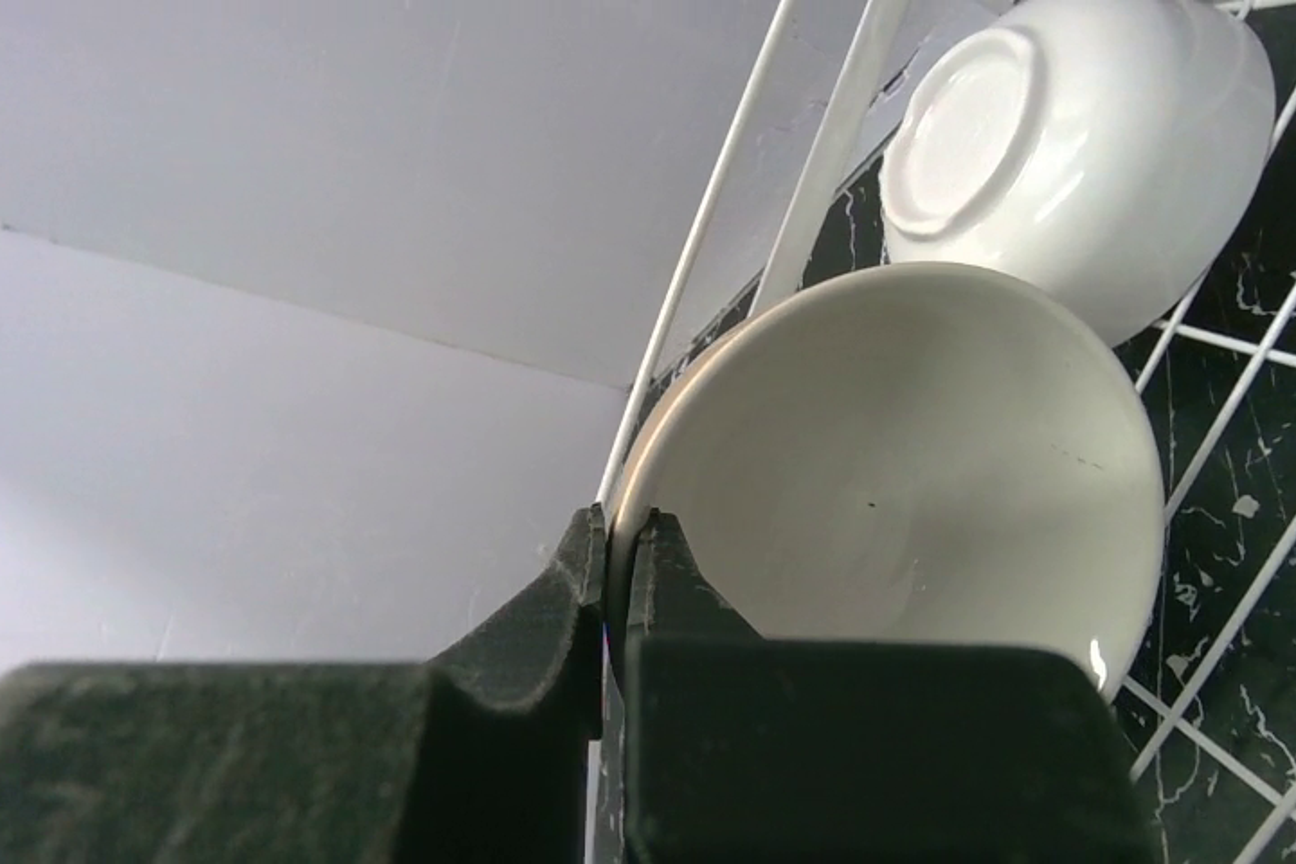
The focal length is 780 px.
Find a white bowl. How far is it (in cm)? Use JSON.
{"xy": [1079, 148], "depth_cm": 18.8}
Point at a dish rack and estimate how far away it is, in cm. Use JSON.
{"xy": [1158, 706], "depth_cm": 22.6}
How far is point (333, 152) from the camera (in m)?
0.52
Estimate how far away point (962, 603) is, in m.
0.17
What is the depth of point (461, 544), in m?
0.65
